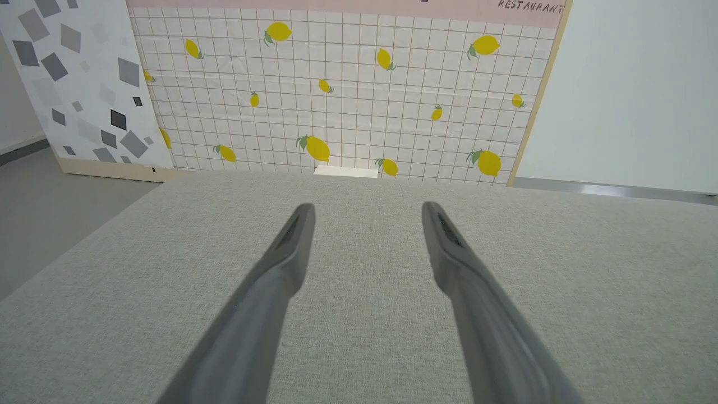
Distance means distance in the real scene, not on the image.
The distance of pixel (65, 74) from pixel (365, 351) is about 136 centimetres.
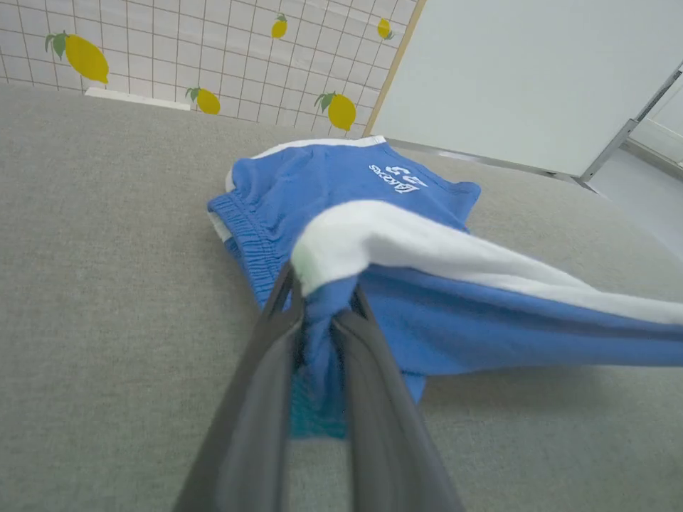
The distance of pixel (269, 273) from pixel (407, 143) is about 117 centimetres.
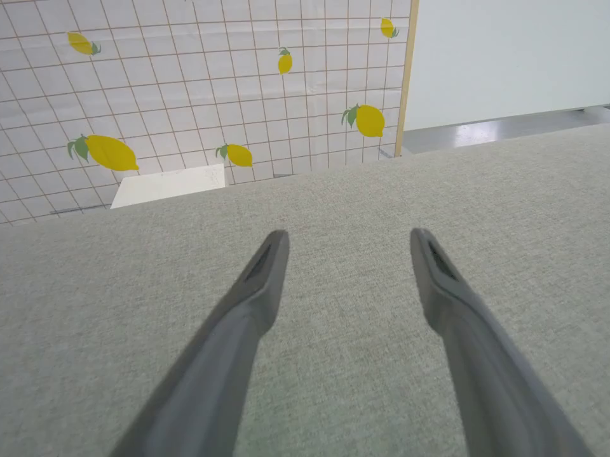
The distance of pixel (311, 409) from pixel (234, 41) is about 67 centimetres.
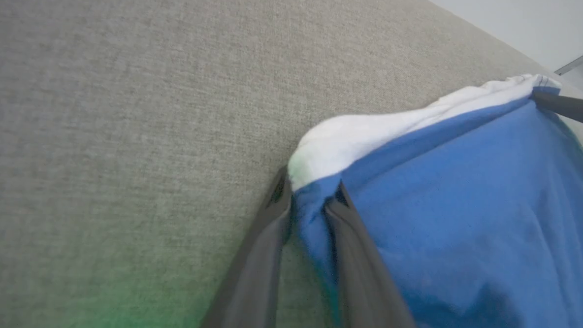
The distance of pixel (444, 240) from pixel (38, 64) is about 19 centimetres.
